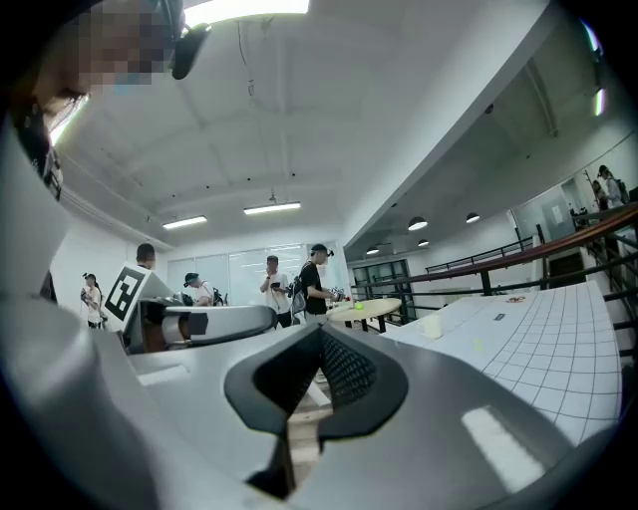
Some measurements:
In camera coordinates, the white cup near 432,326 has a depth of 0.54 meters.
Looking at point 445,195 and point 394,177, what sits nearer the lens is point 394,177.
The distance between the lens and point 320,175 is 3.04 meters.
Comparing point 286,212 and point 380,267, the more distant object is point 380,267.
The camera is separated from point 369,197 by 2.09 meters.
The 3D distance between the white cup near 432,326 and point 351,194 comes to 2.64 meters.
